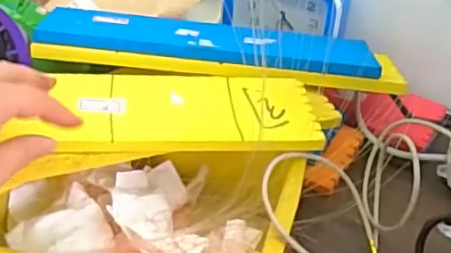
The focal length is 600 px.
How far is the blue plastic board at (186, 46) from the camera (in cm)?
58.4
